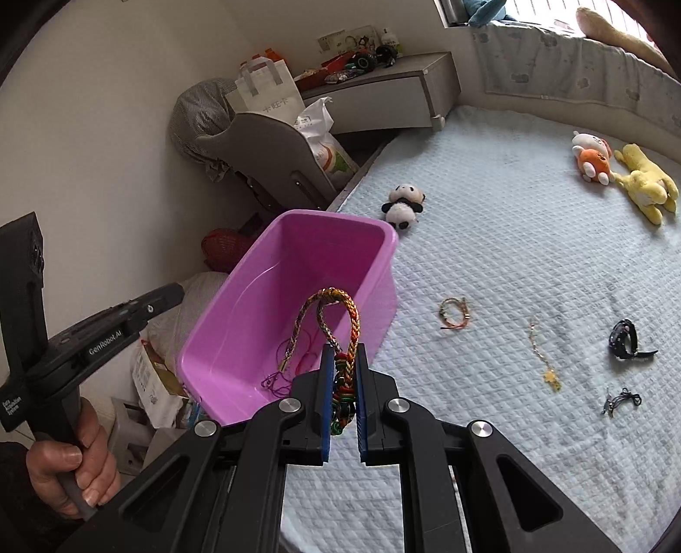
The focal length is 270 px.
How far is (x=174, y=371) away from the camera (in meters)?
0.909

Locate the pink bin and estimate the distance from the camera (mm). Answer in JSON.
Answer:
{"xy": [271, 299], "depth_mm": 518}

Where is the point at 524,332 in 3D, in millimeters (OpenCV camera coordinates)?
(316, 92, 373)

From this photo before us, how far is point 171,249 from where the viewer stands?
110.5 centimetres

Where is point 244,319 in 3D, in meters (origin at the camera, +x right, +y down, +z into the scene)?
(-0.180, 0.078, 0.475)

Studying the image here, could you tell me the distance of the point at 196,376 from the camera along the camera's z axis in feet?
1.227

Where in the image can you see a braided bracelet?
[337,318]

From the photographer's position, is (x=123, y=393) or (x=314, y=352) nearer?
(x=314, y=352)

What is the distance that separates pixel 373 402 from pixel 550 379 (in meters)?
0.415

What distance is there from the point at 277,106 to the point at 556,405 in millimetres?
1115

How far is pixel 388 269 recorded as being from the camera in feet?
1.293

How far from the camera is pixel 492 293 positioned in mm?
434

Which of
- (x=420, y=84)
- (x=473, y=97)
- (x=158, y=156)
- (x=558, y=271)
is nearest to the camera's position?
(x=558, y=271)

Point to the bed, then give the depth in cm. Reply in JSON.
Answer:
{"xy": [492, 255], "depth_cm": 47.8}

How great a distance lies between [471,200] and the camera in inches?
22.89

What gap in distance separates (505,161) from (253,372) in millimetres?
858

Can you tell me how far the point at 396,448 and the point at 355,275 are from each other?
1.532 feet

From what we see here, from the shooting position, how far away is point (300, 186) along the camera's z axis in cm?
82.2

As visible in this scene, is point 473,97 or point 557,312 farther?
point 473,97

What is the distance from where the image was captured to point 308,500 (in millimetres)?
331
